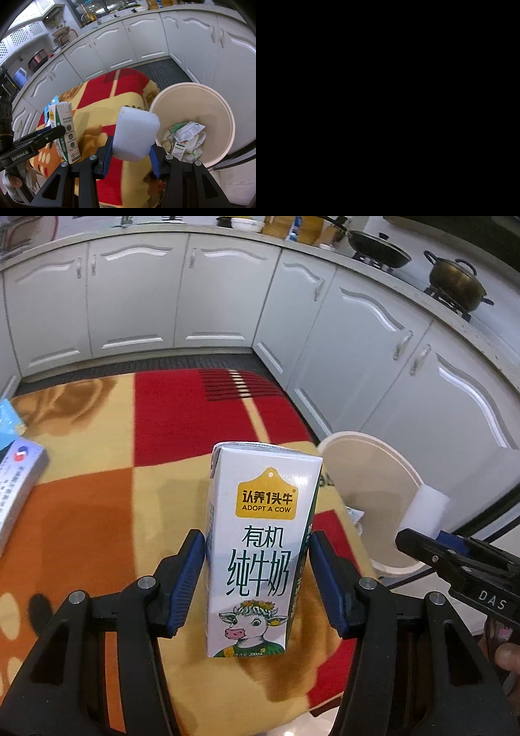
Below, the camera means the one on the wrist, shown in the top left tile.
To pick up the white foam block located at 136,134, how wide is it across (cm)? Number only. 4.0
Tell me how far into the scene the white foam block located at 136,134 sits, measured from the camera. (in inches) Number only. 3.6
